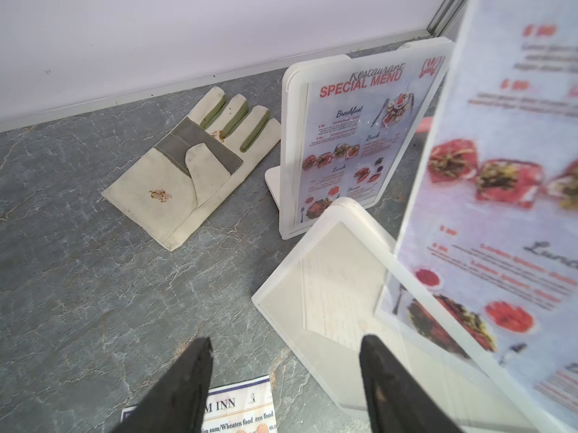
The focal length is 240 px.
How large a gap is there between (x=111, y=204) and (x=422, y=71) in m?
0.40

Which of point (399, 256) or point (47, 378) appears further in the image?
point (47, 378)

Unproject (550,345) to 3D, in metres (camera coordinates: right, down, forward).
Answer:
(0.113, 0.052, 0.110)

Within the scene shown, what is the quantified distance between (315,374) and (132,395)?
0.681ft

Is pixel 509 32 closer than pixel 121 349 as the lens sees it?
Yes

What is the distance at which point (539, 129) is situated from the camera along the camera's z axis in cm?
8.5

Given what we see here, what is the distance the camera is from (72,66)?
1.115 ft

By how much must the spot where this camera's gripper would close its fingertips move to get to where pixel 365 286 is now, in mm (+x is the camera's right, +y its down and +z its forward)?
(56, -4, 74)

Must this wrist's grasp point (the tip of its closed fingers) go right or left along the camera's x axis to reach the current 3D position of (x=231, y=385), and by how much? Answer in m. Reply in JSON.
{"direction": "left", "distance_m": 0.064}

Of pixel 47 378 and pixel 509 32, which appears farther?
pixel 47 378

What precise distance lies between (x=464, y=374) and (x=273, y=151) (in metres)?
0.34

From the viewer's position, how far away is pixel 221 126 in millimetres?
391

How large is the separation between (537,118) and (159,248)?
35.8cm

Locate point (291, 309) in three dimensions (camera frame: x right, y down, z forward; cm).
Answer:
(0.3, 9.1, 25.4)

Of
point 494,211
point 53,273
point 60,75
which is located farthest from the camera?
point 60,75

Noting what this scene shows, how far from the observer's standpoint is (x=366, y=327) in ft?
0.63

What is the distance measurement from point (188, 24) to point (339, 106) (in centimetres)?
31.2

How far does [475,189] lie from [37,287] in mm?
430

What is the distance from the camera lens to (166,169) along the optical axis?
35.4 centimetres

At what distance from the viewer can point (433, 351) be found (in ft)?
0.51

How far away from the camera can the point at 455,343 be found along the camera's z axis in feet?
0.46

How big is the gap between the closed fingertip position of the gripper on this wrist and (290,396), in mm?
249

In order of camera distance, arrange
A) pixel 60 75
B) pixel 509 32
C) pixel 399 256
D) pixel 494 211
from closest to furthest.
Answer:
pixel 509 32 < pixel 494 211 < pixel 399 256 < pixel 60 75

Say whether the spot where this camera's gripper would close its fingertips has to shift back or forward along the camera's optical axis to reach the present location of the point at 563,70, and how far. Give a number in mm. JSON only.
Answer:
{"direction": "back", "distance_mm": 20}

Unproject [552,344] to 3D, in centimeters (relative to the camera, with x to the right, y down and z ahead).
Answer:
(11.4, 5.2, 11.0)

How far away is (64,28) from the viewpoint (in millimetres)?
304

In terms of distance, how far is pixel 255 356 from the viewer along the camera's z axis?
30.0 centimetres
